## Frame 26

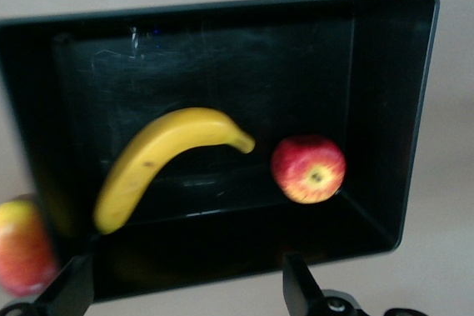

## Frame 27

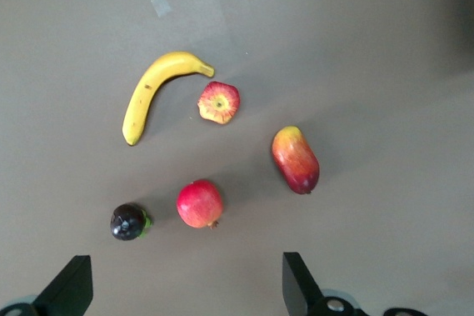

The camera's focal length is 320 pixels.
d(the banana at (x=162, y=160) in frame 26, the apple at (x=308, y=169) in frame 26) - 141 mm
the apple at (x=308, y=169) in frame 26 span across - 74 mm
